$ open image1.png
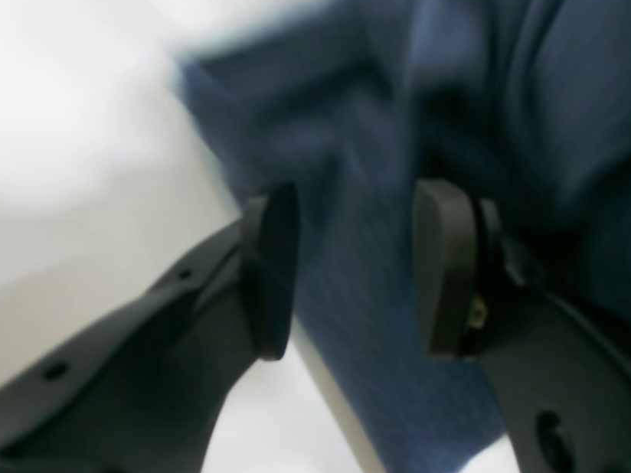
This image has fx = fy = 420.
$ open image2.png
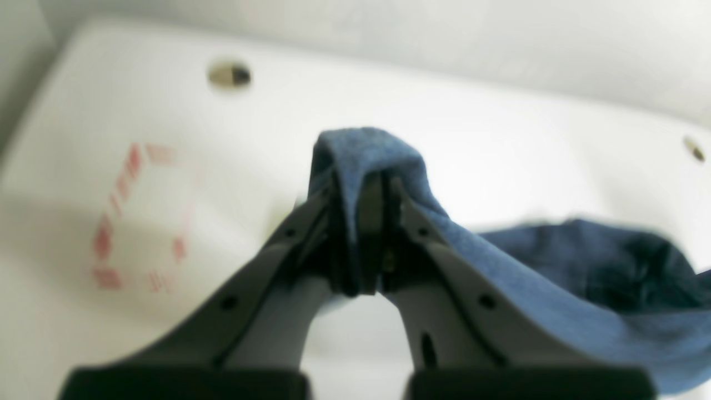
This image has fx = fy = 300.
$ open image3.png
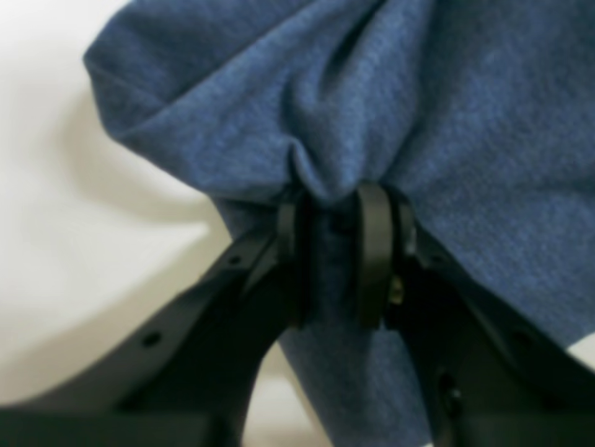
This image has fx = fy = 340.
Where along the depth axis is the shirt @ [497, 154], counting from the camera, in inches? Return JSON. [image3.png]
{"estimate_in": 4.0}
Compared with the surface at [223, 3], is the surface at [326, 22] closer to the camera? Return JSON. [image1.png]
{"estimate": true}
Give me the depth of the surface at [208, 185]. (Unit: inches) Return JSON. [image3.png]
{"estimate_in": 4.1}
